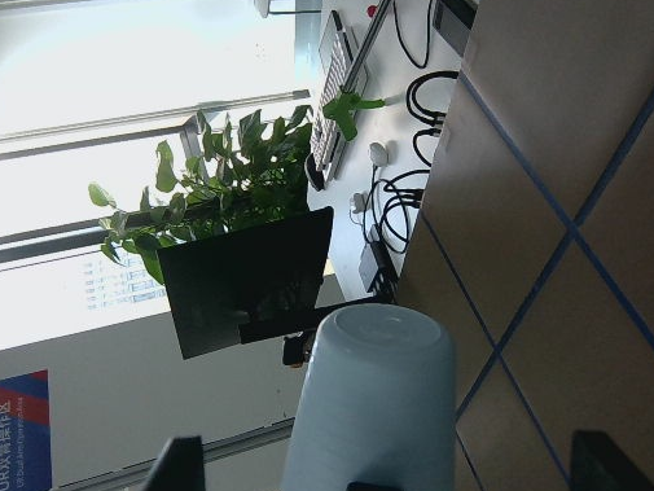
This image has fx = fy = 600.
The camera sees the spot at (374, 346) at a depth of 10.0 inches.
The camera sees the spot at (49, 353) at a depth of 104.2 inches.
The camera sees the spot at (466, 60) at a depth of 25.8 inches.
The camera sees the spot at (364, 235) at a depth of 53.2 inches.
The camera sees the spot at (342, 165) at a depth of 56.5 inches.
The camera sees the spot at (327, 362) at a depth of 10.2 inches.
